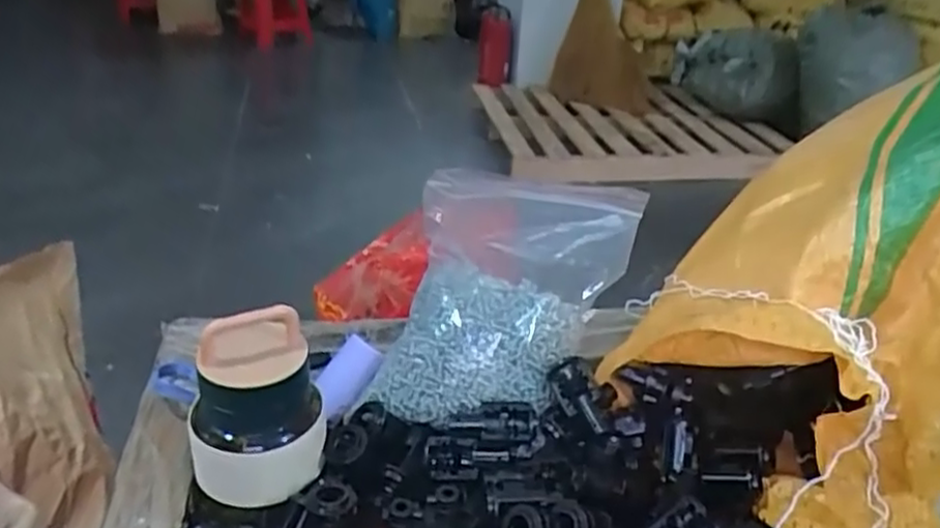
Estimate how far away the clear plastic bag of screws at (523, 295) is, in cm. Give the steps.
Edges: (507, 177), (436, 424)
Actual size ≈ 17.6 cm
Size in pixels = sqrt((507 - 436)^2 + (424 - 177)^2) = 257 px
Focal length ≈ 720 px
Depth = focal length * actual size / size in pixels = 720 * 17.6 / 257 = 49.3 cm
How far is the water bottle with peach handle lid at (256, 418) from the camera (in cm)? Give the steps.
Edges: (256, 310), (256, 508)
Actual size ≈ 11.4 cm
Size in pixels = 508 - 310 = 198 px
Depth = focal length * actual size / size in pixels = 720 * 11.4 / 198 = 41.5 cm
